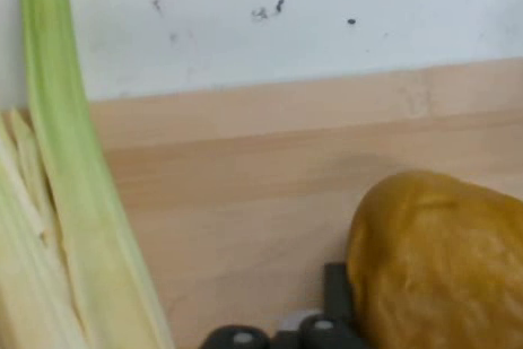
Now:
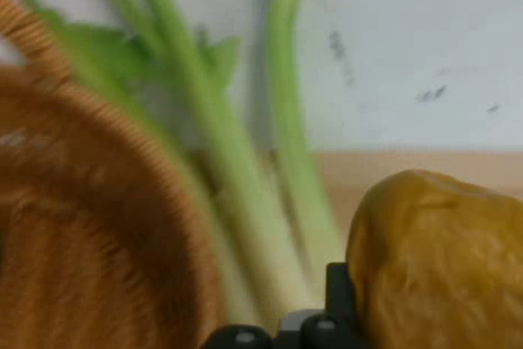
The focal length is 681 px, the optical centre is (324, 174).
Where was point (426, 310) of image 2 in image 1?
moved
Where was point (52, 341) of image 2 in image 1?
out of view
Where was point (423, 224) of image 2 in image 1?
moved
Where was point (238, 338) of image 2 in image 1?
on the gripper
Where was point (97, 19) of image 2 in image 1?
out of view
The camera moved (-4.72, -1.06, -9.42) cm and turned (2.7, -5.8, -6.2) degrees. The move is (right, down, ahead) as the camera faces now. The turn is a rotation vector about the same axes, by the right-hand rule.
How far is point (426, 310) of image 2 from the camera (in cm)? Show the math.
In image 1: it moved, so can't triangulate
Estimated depth ~ 14.6 cm
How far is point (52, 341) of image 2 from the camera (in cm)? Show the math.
In image 1: out of view, so can't triangulate
Estimated depth ~ 31.9 cm
